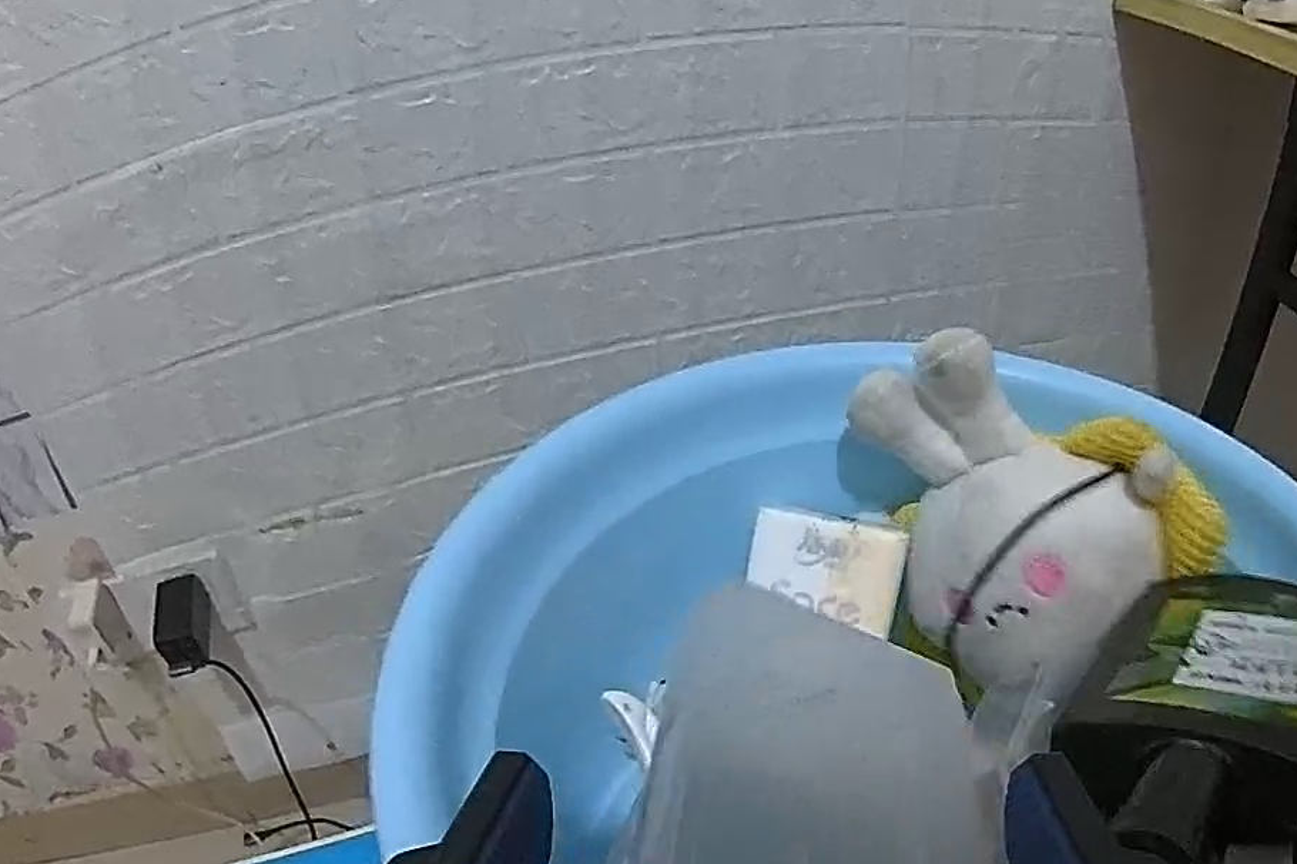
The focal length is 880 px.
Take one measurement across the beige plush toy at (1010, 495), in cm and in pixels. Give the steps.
Actual span ≈ 7.7 cm
Opposite edges: (905, 587), (1102, 417)
Apparent span = √((1102 - 905)² + (587 - 417)²) = 260 px
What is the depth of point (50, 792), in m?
0.68
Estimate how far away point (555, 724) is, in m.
0.21
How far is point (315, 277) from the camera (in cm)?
51.4
